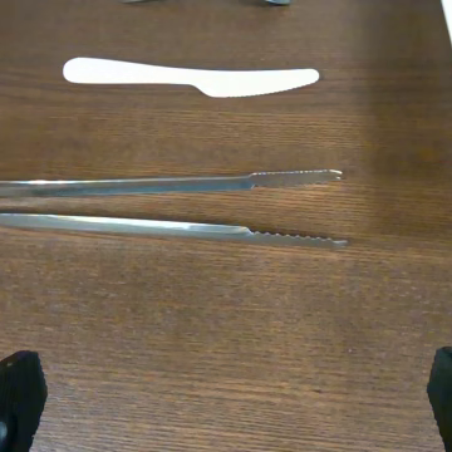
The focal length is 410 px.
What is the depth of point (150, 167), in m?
0.243
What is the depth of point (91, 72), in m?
0.286
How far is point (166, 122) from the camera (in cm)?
25.7
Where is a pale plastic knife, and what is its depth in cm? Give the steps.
Position in the image: (222, 83)
Endpoints: (63, 73), (303, 85)
Size in pixels = sqrt((303 - 63)^2 + (85 - 73)^2) = 240 px
Real size: about 17.0 cm
Depth = focal length * real size / size in pixels = 410 * 17.0 / 240 = 29.0 cm
